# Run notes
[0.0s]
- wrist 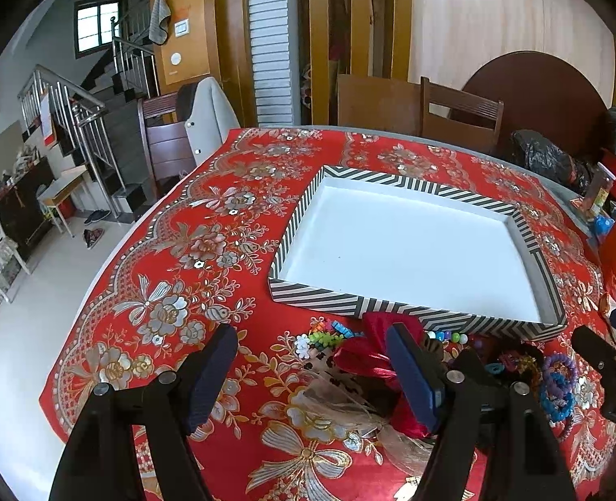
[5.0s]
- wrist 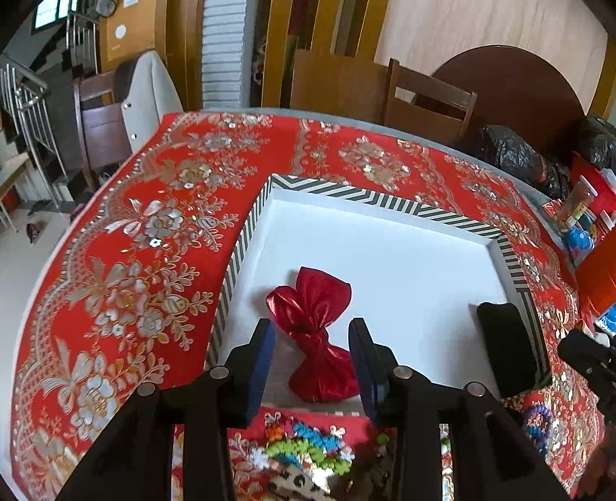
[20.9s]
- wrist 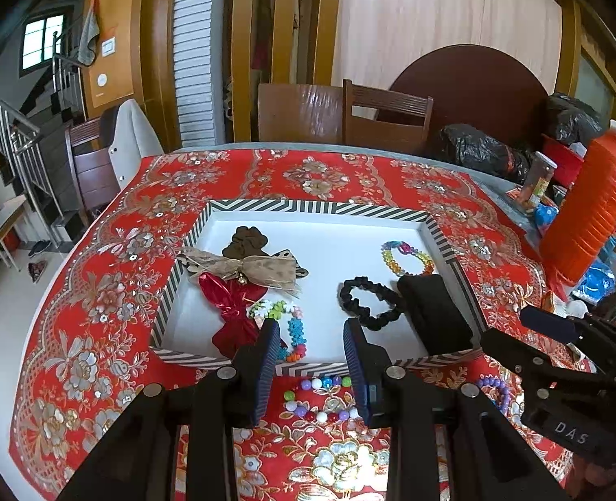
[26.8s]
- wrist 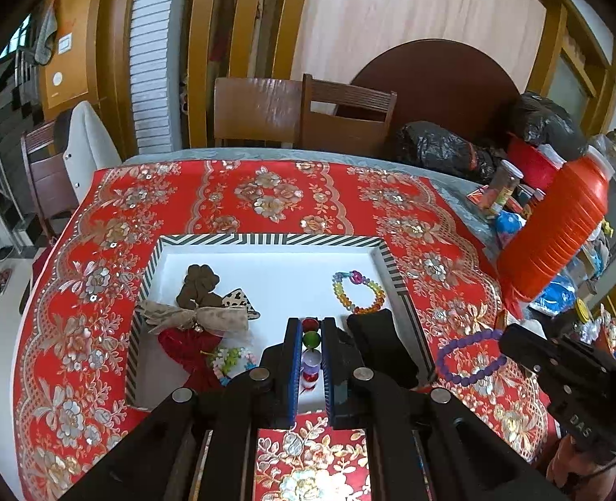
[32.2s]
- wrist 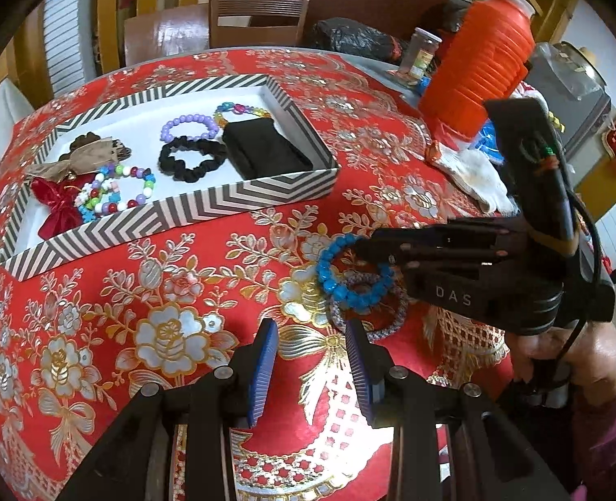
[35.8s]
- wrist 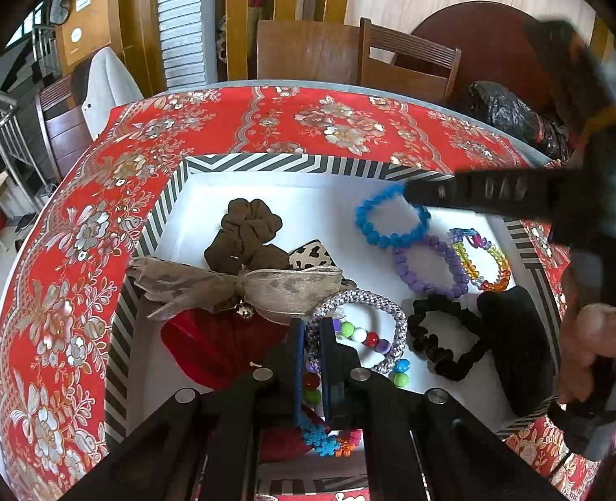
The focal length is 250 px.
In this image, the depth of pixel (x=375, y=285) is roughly 173 mm.
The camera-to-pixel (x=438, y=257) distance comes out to 193 mm.
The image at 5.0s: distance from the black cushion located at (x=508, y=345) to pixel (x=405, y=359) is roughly 118 mm
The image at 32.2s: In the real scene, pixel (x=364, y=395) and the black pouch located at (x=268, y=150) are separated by 196 mm, point to point.
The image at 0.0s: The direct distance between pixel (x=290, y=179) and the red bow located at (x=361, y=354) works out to 329 mm.
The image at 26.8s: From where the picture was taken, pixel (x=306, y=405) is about 223 mm away.
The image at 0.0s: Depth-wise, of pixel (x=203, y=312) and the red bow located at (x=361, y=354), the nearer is the red bow located at (x=361, y=354).
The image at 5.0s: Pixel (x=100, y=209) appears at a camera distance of 257 mm.
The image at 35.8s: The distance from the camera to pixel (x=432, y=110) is 400 mm.
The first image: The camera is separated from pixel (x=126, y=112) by 1825 mm.
